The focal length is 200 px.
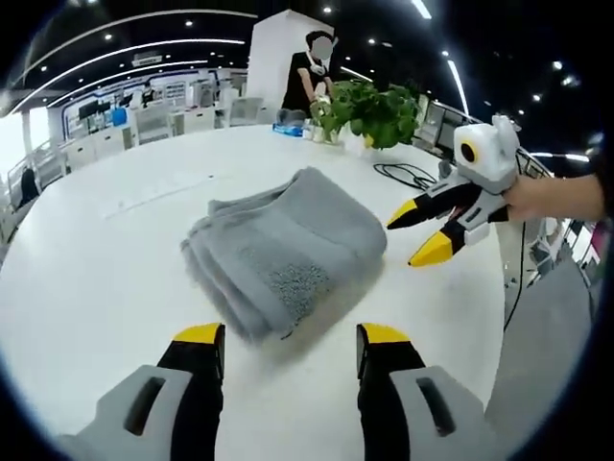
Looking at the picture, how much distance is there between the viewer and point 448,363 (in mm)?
136

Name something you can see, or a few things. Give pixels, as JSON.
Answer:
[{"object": "white counter", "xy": [86, 288]}]

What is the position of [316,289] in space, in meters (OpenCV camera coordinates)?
(0.013, 0.043, 0.150)

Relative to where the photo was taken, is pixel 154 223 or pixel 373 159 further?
pixel 373 159

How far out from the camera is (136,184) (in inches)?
13.47

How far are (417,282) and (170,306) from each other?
0.29 meters

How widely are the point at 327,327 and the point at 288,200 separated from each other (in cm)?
15.6

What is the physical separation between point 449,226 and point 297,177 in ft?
0.66

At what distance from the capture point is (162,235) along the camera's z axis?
9.23 inches

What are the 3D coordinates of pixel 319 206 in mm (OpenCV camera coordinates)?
(24, -31, 239)

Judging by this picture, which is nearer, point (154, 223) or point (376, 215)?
point (154, 223)

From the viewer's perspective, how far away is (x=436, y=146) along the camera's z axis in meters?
4.99

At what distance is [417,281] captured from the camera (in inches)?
9.04

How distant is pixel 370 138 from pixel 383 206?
328mm

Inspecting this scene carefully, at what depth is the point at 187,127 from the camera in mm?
1969

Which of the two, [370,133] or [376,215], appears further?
[370,133]

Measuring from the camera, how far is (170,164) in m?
0.44

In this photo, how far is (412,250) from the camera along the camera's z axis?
28.1 cm
